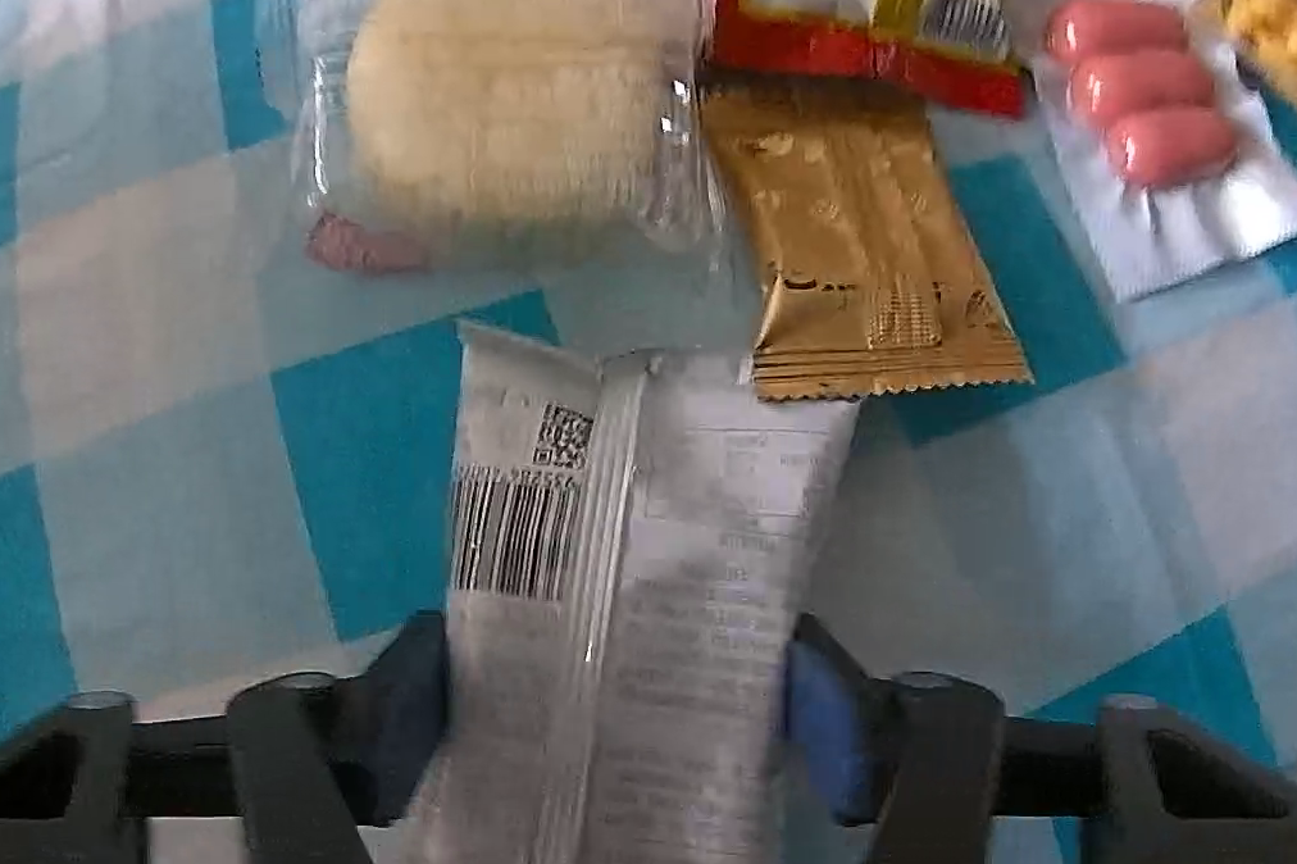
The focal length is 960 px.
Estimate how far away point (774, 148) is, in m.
0.181
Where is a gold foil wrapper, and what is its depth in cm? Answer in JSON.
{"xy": [877, 286], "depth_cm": 15.8}
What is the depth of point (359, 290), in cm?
18.1
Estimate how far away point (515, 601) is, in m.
0.138
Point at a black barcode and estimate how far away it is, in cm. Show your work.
Pixel: (513, 523)
Endpoints: (506, 593), (519, 471)
Size in the image = √((519 − 506)² + (593 − 471)²) = 123 px
True size ≈ 1.9 cm
Distance = focal length × true size / size in the image = 960 × 1.9 / 123 = 14.8 cm
